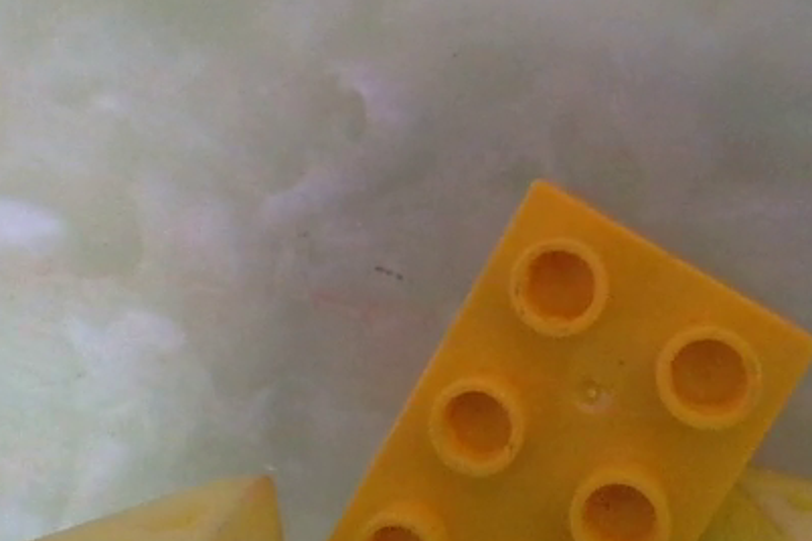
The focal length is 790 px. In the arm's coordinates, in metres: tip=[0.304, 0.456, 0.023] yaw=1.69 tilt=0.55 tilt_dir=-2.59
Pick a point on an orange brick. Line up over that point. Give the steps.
Orange brick: at (600, 392)
Spot straight below the gripper: (492, 504)
Offset right in the picture: about 0.015 m
Offset up in the picture: about 0.016 m
Picture right, in the arm's axes = (cos(yaw), sin(yaw)) = (cos(1.69), sin(1.69)) = (-0.119, 0.993)
Picture up, in the arm's axes = (-sin(yaw), cos(yaw)) = (-0.993, -0.119)
Move = offset right * picture right + offset up * picture up = 0.015 * (-0.119, 0.993) + 0.016 * (-0.993, -0.119) = (-0.018, 0.013) m
New position = tip + move = (0.304, 0.456) + (-0.018, 0.013) = (0.286, 0.469) m
Distance to move = sqrt((-0.018)^2 + 0.013^2) = 0.022 m
Lined up before the move (within 0.02 m)? 0.022 >= 0.02, so no
